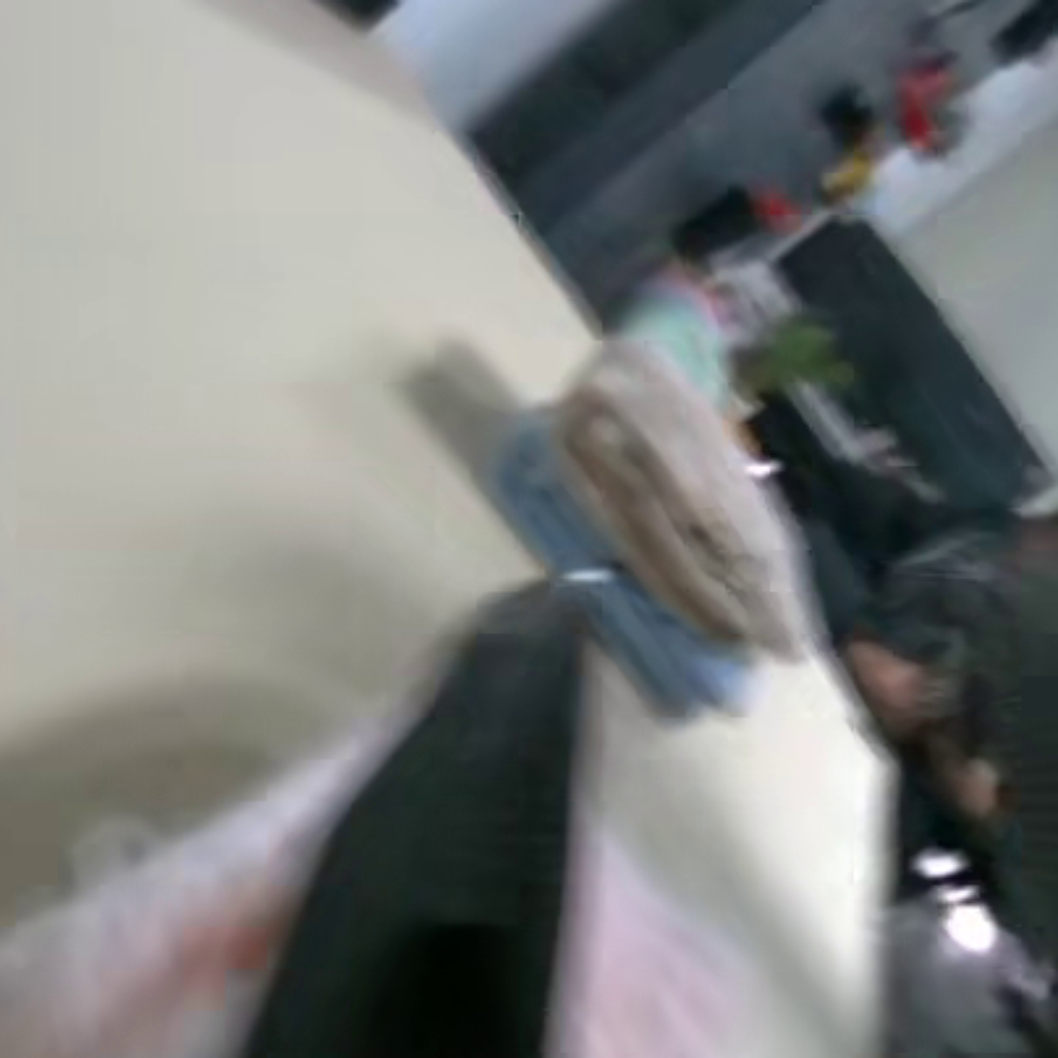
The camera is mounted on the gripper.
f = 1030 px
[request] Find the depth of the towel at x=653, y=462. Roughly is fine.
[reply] Approximately 46 cm
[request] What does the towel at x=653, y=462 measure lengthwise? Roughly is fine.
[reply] Approximately 17 cm
